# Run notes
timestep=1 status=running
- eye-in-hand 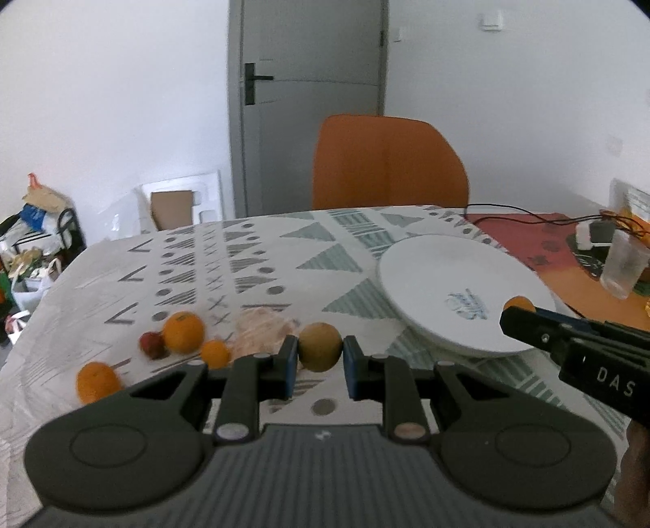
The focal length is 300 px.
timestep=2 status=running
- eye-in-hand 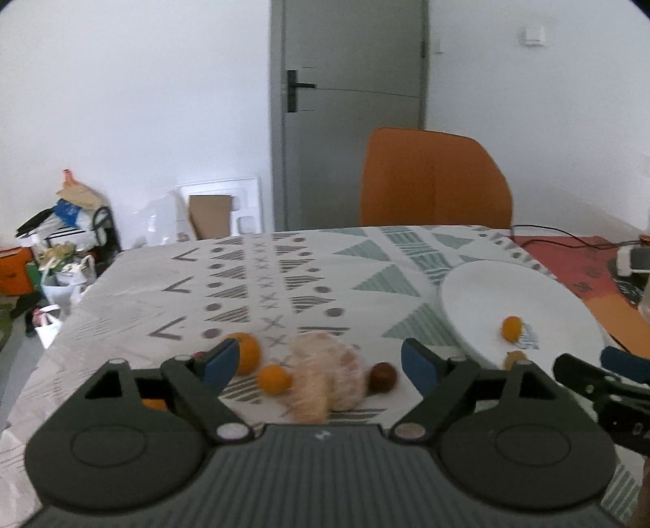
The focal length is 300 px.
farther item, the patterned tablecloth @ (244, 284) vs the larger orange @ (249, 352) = patterned tablecloth
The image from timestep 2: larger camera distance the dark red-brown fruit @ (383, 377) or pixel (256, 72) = pixel (256, 72)
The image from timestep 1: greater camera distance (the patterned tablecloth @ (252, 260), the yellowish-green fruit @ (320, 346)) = patterned tablecloth
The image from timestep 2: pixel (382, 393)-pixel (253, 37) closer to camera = pixel (382, 393)
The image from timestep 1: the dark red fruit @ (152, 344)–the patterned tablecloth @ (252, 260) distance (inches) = 6.9
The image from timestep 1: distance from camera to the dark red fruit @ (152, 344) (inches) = 9.2
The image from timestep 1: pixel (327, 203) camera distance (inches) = 27.5
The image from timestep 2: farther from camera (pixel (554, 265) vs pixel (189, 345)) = pixel (554, 265)
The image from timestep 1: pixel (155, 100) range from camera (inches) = 48.3
